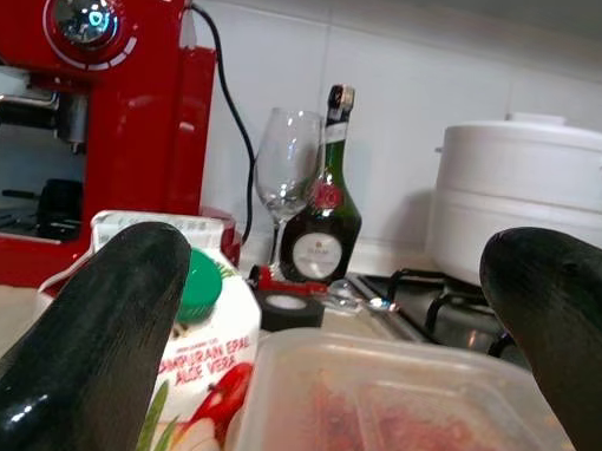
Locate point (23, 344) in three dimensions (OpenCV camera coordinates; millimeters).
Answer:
(-35, 15, 60)

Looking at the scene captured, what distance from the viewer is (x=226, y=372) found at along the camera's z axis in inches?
7.49

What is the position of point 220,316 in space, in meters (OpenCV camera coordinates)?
(-0.032, 0.036, 0.189)

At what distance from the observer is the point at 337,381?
0.20 meters

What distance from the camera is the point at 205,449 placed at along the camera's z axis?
0.19m

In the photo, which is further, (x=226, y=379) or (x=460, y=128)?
(x=460, y=128)

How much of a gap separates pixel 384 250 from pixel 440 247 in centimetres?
15.1

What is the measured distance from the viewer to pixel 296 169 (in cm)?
54.0

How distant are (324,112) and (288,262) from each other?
231mm

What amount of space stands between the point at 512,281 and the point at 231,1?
0.62 meters

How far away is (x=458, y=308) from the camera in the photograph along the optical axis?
18.88 inches

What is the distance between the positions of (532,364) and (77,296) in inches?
3.12

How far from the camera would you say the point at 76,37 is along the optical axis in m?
0.38

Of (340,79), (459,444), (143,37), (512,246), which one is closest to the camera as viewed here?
(512,246)

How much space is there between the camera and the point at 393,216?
0.69 m

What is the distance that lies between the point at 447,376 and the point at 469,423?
0.04 m

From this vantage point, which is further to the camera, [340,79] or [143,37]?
[340,79]

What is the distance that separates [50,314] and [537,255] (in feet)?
0.26

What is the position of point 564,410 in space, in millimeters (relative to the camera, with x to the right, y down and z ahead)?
(44, 31, 81)

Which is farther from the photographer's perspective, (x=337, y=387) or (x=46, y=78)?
(x=46, y=78)

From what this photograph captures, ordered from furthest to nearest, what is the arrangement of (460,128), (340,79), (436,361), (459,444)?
1. (340,79)
2. (460,128)
3. (436,361)
4. (459,444)

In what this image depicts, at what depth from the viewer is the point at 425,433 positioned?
18.0cm

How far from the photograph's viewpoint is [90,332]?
6.1cm
